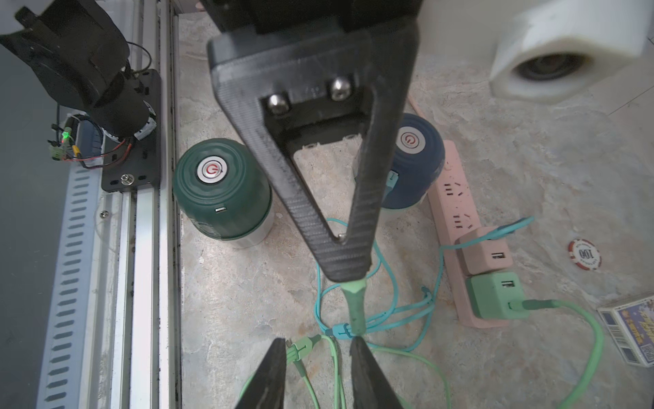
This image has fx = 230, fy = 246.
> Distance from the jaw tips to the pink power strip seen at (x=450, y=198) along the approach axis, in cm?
21.8 centimeters more.
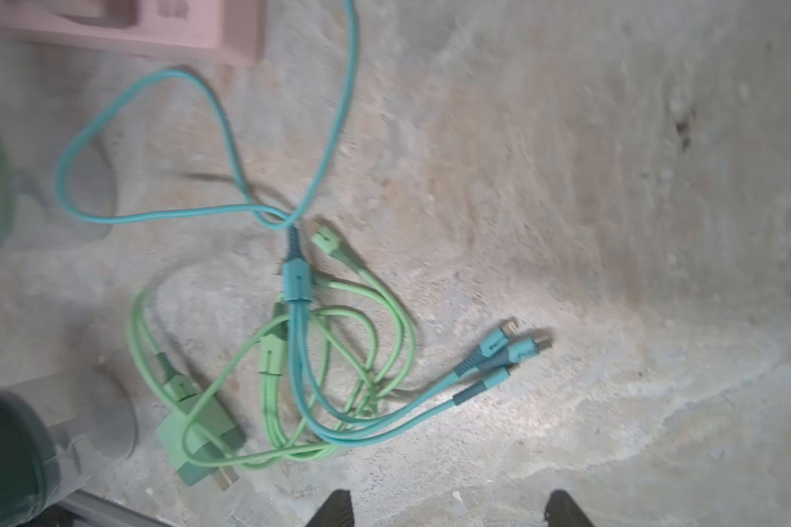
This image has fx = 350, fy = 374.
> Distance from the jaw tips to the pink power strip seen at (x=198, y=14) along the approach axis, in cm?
15.4 centimeters more.
